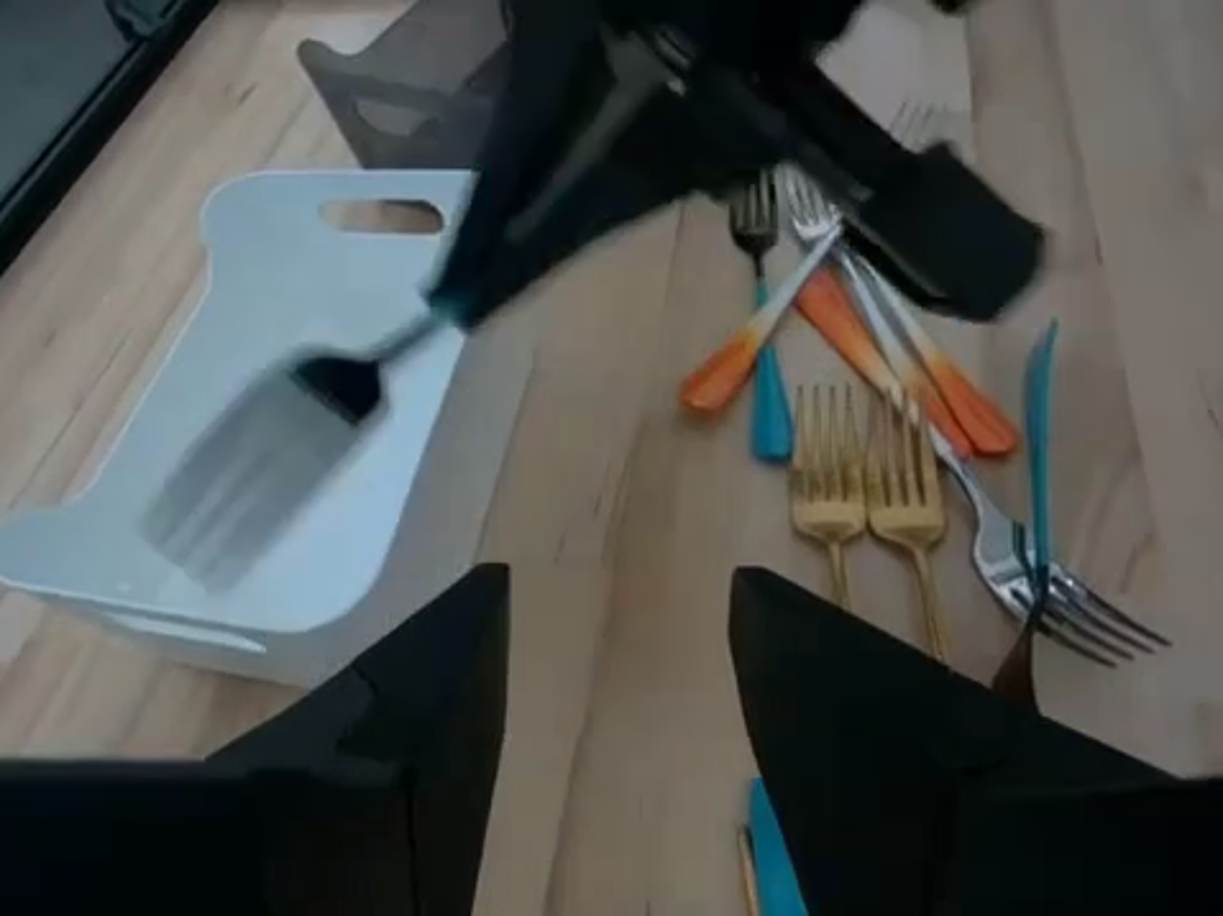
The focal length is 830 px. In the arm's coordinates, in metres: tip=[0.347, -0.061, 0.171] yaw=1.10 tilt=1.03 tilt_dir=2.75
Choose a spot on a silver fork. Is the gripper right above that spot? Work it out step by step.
Silver fork: pixel (1091, 628)
Going straight down, the gripper lands at: (672, 898)
Gap right in the image ≈ 0.143 m
Gap up in the image ≈ 0.073 m
Image right, in the arm's axes = (cos(yaw), sin(yaw)) = (cos(1.10), sin(1.10)) = (0.454, 0.891)
Image up, in the arm's axes = (-sin(yaw), cos(yaw)) = (-0.891, 0.454)
Move = gap right × image right + gap up × image up = 0.143 × (0.454, 0.891) + 0.073 × (-0.891, 0.454) = (0.000, 0.161) m
New position = tip + move = (0.347, -0.061) + (0.000, 0.161) = (0.347, 0.100) m
Distance to move = √(0.000² + 0.161²) = 0.161 m
Lined up (within 0.02 m)? 0.161 ≥ 0.02, so no
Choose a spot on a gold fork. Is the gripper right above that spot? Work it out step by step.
Gold fork: pixel (827, 477)
Going straight down, the gripper lands at: (672, 898)
Gap right in the image ≈ 0.071 m
Gap up in the image ≈ 0.139 m
Image right, in the arm's axes = (cos(yaw), sin(yaw)) = (cos(1.10), sin(1.10)) = (0.454, 0.891)
Image up, in the arm's axes = (-sin(yaw), cos(yaw)) = (-0.891, 0.454)
Move = gap right × image right + gap up × image up = 0.071 × (0.454, 0.891) + 0.139 × (-0.891, 0.454) = (-0.092, 0.126) m
New position = tip + move = (0.347, -0.061) + (-0.092, 0.126) = (0.255, 0.065) m
Distance to move = √((-0.092)² + 0.126²) = 0.156 m
Lined up (within 0.02 m)? 0.156 ≥ 0.02, so no
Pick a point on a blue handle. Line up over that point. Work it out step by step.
Blue handle: pixel (771, 413)
Going straight down, the gripper lands at: (672, 898)
Gap right in the image ≈ 0.054 m
Gap up in the image ≈ 0.171 m
Image right, in the arm's axes = (cos(yaw), sin(yaw)) = (cos(1.10), sin(1.10)) = (0.454, 0.891)
Image up, in the arm's axes = (-sin(yaw), cos(yaw)) = (-0.891, 0.454)
Move = gap right × image right + gap up × image up = 0.054 × (0.454, 0.891) + 0.171 × (-0.891, 0.454) = (-0.128, 0.126) m
New position = tip + move = (0.347, -0.061) + (-0.128, 0.126) = (0.219, 0.065) m
Distance to move = √((-0.128)² + 0.126²) = 0.180 m
Lined up to begin with (within 0.02 m)? 0.180 ≥ 0.02, so no
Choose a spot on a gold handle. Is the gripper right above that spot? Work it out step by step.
Gold handle: pixel (919, 553)
Going straight down, the gripper lands at: (672, 898)
Gap right in the image ≈ 0.095 m
Gap up in the image ≈ 0.104 m
Image right, in the arm's axes = (cos(yaw), sin(yaw)) = (cos(1.10), sin(1.10)) = (0.454, 0.891)
Image up, in the arm's axes = (-sin(yaw), cos(yaw)) = (-0.891, 0.454)
Move = gap right × image right + gap up × image up = 0.095 × (0.454, 0.891) + 0.104 × (-0.891, 0.454) = (-0.050, 0.132) m
New position = tip + move = (0.347, -0.061) + (-0.050, 0.132) = (0.297, 0.071) m
Distance to move = √((-0.050)² + 0.132²) = 0.141 m
Lined up (within 0.02 m)? 0.141 ≥ 0.02, so no
